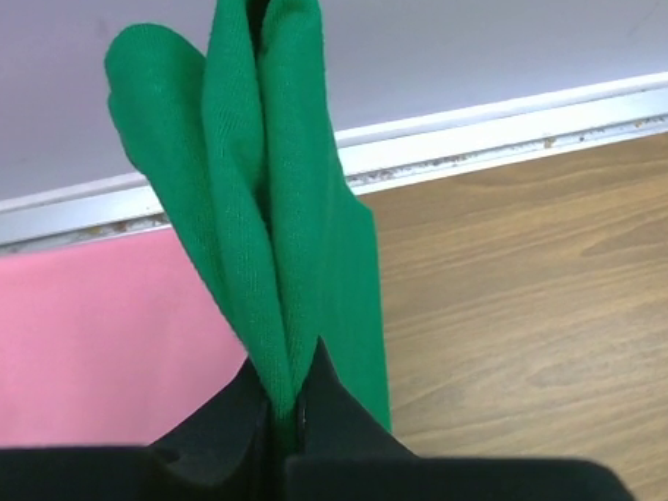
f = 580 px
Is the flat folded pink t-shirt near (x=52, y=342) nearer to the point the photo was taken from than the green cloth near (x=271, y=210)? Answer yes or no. no
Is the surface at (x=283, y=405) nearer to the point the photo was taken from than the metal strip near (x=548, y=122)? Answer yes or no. yes
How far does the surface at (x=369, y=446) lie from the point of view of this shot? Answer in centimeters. 7.7 centimeters
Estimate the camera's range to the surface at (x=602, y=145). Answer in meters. 0.402 meters
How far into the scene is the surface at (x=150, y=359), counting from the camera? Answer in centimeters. 31.3 centimeters
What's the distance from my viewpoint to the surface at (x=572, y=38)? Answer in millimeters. 353 millimeters
